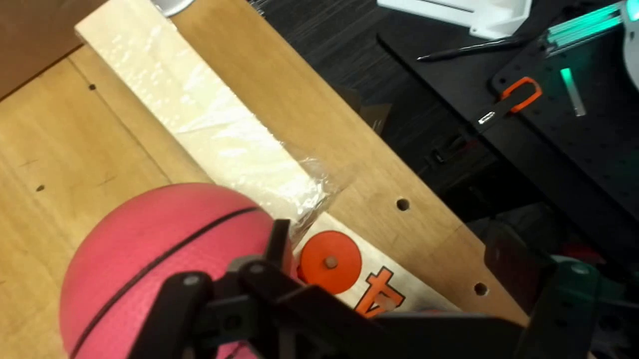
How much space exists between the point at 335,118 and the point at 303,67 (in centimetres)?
5.2

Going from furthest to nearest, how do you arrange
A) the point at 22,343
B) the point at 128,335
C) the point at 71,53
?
the point at 71,53, the point at 22,343, the point at 128,335

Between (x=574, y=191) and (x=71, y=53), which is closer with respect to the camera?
(x=71, y=53)

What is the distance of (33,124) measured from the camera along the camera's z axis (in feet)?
0.964

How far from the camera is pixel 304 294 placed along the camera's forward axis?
0.314 feet

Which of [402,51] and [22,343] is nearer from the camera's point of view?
[22,343]

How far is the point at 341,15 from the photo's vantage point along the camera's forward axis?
4.325ft

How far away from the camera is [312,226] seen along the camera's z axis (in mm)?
260

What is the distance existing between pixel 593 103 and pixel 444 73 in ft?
0.562

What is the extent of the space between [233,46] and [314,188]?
144 mm

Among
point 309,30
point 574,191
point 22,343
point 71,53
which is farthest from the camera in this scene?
point 309,30

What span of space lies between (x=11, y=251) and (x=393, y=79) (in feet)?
3.845

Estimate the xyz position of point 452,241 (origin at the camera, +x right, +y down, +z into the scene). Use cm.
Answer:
(9.6, 4.4, 26.9)

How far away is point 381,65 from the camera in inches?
50.13

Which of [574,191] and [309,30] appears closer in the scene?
[574,191]

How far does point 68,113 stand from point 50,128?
0.018m

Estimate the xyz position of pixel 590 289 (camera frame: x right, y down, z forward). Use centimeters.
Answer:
(7.8, 3.1, 10.6)

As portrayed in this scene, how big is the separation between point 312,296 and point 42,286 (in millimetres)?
264

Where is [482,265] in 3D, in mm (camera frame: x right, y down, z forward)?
(117, 61, 265)

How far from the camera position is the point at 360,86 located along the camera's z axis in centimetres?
126.0

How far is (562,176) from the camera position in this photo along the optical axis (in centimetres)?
41.6

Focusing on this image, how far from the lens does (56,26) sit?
27.9 centimetres

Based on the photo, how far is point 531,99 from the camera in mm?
422
